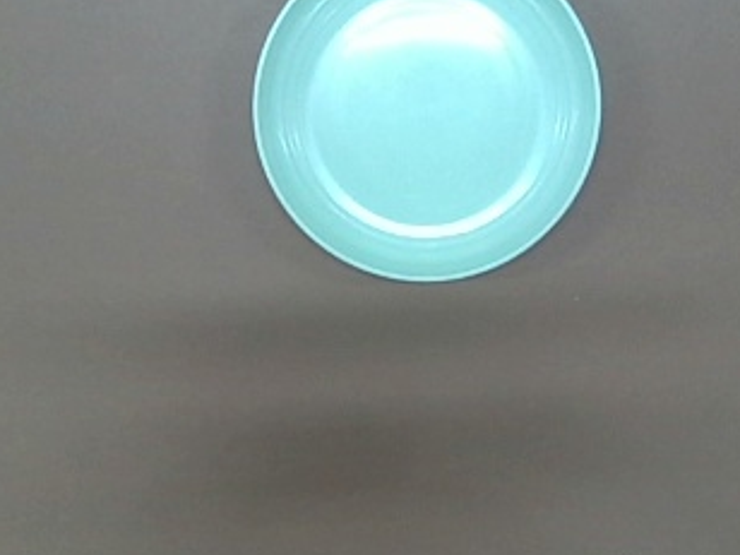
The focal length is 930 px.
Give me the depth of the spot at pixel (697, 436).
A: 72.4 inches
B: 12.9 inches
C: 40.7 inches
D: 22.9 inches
D: 22.9 inches
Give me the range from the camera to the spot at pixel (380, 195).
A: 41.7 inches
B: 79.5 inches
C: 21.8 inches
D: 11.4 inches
C: 21.8 inches
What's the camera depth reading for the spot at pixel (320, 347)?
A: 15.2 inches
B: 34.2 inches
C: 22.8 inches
C: 22.8 inches
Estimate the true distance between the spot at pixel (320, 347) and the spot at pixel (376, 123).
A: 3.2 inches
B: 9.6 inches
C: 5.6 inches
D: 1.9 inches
C: 5.6 inches
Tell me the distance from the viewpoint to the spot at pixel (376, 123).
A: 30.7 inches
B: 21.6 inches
B: 21.6 inches
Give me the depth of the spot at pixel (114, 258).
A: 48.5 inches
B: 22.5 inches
B: 22.5 inches
